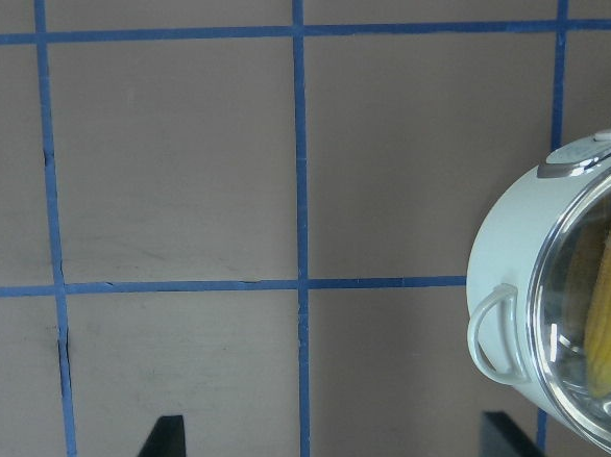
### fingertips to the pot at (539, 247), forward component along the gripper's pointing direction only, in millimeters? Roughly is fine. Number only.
178

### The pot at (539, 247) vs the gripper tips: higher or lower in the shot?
higher

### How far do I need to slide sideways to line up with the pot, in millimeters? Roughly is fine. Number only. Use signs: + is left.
-160

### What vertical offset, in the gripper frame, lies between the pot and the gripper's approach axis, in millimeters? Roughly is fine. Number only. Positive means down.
-42

